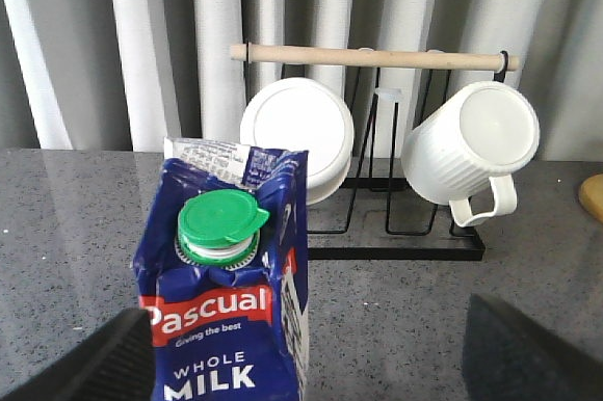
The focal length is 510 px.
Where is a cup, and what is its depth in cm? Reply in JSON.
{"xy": [469, 149], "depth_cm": 37.8}
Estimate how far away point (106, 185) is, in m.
0.551
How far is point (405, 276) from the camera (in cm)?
45.9
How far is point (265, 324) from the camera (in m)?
0.199
